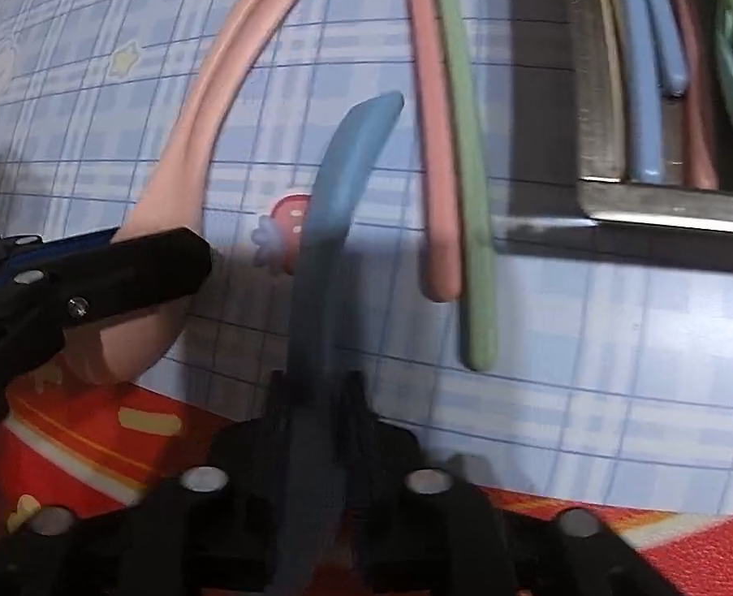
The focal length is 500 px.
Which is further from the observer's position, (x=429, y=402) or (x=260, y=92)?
(x=260, y=92)

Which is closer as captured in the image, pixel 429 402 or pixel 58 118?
pixel 429 402

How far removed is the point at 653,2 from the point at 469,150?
0.074m

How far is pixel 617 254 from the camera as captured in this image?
116 millimetres

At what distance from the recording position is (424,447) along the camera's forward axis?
12.8 centimetres

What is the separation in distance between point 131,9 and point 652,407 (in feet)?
0.808

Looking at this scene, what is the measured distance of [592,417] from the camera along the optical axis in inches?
4.56

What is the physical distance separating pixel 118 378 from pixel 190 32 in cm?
13.2

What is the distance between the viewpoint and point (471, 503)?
0.078 meters

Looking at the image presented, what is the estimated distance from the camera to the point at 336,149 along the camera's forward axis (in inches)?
5.25

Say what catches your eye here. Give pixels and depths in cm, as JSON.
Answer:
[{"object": "pink chopstick", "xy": [421, 41], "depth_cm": 13.4}, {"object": "blue spoon", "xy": [336, 196], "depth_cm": 13.2}]

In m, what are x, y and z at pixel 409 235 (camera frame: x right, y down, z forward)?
(0.012, -0.017, 0.134)

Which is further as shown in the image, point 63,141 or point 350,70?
point 63,141

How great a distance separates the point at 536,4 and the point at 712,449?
0.441ft

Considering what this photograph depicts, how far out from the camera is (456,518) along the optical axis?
0.074 meters

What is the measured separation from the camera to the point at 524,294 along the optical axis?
0.405 feet

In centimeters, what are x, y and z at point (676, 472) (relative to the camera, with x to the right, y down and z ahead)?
(8.2, 4.7, 10.7)

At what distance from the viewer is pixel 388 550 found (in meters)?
0.072
